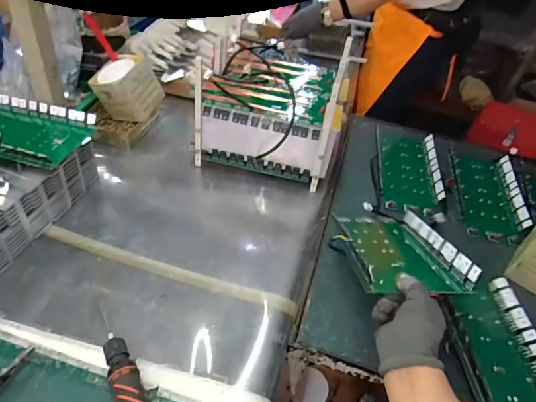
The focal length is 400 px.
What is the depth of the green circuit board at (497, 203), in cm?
92.4
